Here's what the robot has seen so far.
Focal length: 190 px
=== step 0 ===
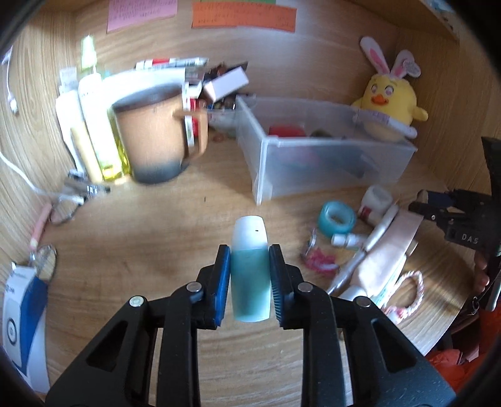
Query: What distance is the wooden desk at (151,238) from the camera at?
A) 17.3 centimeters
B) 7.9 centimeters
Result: A
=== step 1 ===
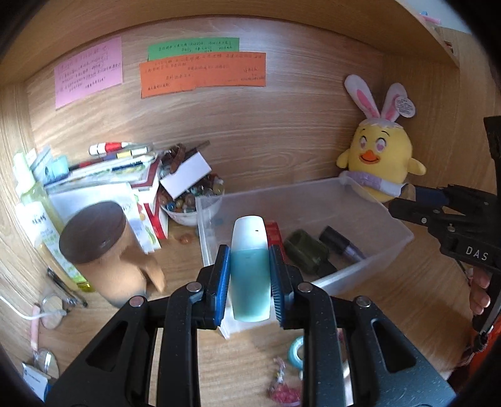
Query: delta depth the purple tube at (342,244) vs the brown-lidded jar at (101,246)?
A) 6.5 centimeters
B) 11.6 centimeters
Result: B
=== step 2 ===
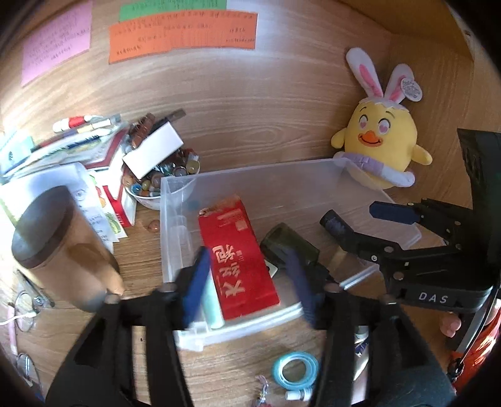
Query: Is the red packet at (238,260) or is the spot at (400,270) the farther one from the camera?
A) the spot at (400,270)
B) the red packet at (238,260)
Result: B
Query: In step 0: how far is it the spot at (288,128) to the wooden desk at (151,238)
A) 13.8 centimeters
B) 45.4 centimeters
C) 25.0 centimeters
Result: C
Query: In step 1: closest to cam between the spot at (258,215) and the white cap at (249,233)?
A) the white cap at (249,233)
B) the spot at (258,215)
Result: A
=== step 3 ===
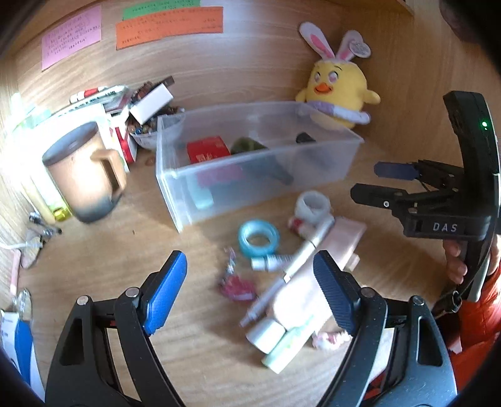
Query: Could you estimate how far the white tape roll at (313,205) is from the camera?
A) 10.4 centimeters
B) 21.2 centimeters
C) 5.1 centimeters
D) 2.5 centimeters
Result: B
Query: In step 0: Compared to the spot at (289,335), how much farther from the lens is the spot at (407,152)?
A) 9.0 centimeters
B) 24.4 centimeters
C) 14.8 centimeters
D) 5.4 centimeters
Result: A
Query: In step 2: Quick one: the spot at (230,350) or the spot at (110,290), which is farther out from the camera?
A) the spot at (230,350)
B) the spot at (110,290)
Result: A
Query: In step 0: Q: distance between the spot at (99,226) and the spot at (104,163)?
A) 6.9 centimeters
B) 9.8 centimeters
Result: B
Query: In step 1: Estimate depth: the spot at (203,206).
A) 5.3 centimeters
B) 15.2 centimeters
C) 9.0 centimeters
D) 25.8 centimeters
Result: D
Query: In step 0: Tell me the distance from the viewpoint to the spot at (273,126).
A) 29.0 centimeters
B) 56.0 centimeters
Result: A
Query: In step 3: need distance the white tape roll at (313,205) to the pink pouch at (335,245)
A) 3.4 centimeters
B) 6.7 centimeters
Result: B
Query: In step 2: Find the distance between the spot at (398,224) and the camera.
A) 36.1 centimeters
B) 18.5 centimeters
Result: B
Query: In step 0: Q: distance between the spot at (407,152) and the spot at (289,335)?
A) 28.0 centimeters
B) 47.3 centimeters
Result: A
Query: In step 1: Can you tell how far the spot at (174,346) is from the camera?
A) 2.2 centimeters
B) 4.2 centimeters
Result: B
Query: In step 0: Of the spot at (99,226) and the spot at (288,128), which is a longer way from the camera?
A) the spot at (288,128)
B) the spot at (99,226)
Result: A
